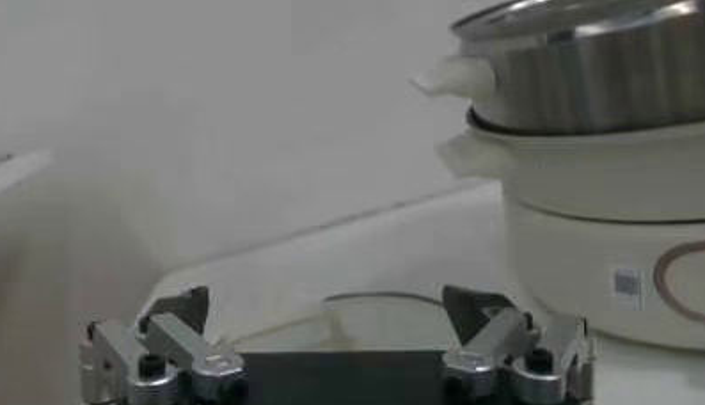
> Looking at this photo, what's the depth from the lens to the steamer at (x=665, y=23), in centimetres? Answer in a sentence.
From where the picture was taken, the steamer at (x=665, y=23) is about 29.8 centimetres away.
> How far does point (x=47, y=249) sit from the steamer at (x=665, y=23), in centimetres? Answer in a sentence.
As the crow flies, the steamer at (x=665, y=23) to point (x=47, y=249) is 77.9 centimetres.
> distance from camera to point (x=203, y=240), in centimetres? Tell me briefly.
Point (x=203, y=240) appears at a camera distance of 79.2 centimetres.
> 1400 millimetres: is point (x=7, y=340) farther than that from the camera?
No
